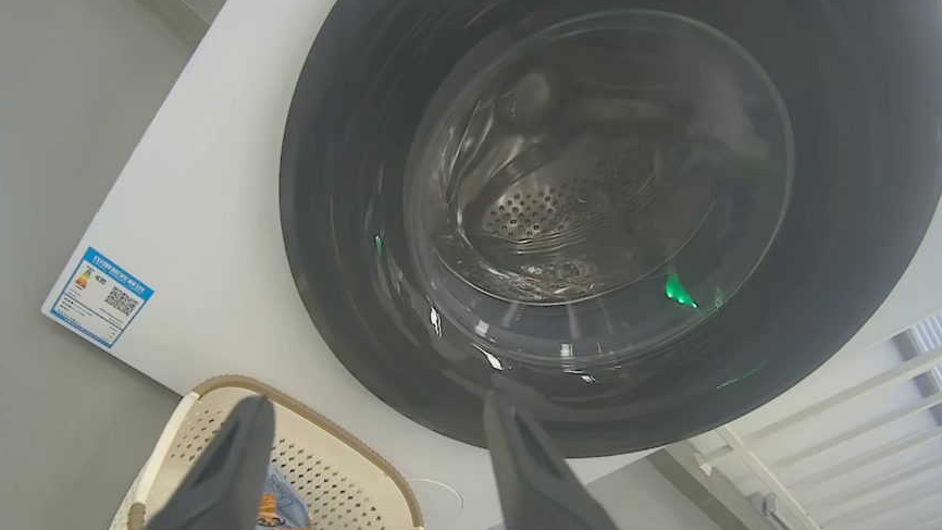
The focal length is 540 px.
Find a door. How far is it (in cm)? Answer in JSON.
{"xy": [351, 261], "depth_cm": 43.4}
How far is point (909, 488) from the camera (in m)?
1.64
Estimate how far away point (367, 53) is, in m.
0.33
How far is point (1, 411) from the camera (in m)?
0.48
